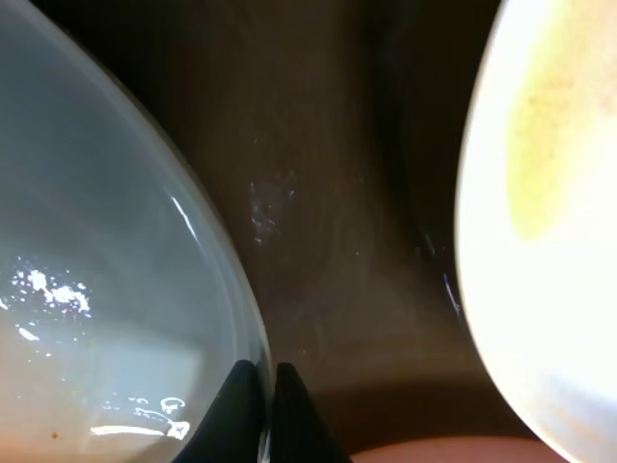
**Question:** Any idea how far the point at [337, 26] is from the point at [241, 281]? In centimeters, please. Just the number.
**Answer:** 5.7

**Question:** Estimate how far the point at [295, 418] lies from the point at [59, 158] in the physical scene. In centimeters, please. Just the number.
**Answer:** 6.9

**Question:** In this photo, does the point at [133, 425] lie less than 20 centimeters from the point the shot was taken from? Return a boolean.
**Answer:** True

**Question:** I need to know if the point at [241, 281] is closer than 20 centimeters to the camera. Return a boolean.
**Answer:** True

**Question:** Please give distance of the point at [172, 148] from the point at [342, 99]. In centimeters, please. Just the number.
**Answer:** 3.5

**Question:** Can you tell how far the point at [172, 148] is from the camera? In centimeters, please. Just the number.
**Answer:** 8.3

